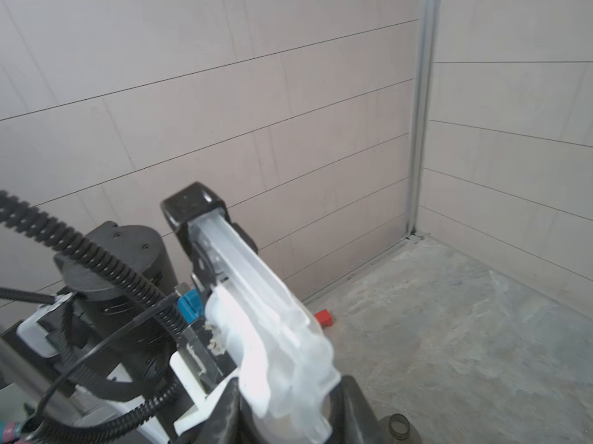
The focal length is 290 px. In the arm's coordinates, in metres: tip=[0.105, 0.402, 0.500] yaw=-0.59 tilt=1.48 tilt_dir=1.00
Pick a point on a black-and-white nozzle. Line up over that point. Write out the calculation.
Black-and-white nozzle: pixel (268, 322)
Spot straight below the gripper: (291, 390)
Offset right in the image ≈ 0.001 m
Offset up in the image ≈ -0.001 m
Image right, in the arm's axes = (cos(yaw), sin(yaw)) = (cos(-0.59), sin(-0.59)) = (0.831, -0.556)
Image up, in the arm's axes = (-sin(yaw), cos(yaw)) = (0.556, 0.831)
Move = offset right · image right + offset up · image up = 0.001 · (0.831, -0.556) + (-0.001) · (0.556, 0.831) = (0.000, -0.001) m
Target = tip + move = (0.105, 0.402) + (0.000, -0.001) = (0.105, 0.401) m
Length of the move = √(0.000² + (-0.001)²) = 0.001 m
Lined up before the move (within 0.02 m)? 0.001 < 0.02, so yes
